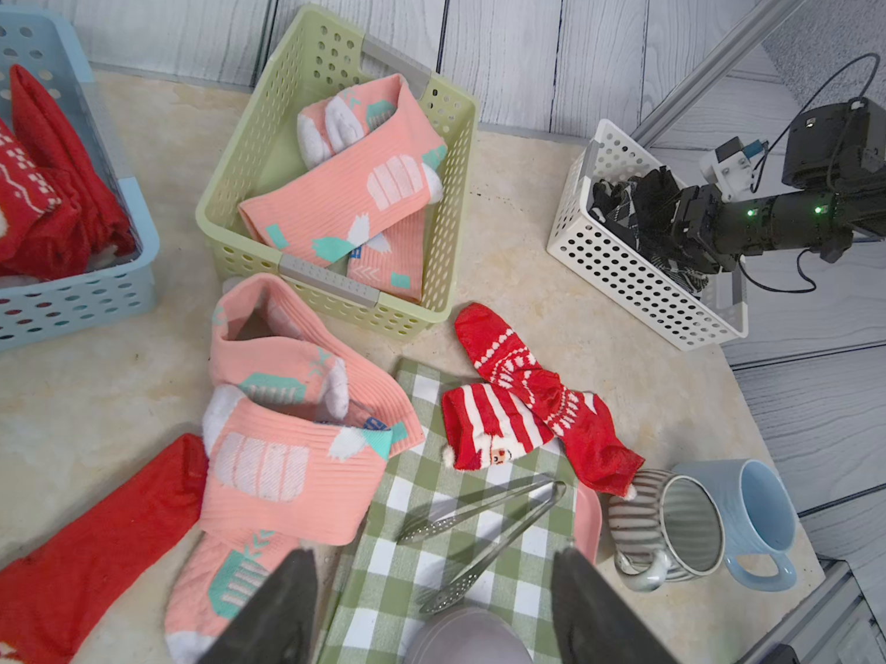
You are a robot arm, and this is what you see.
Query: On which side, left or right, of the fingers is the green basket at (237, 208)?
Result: Left
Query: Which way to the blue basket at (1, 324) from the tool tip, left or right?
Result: Left
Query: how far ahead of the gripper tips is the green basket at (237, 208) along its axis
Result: 0.300 metres
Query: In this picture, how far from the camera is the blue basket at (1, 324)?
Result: 0.247 metres
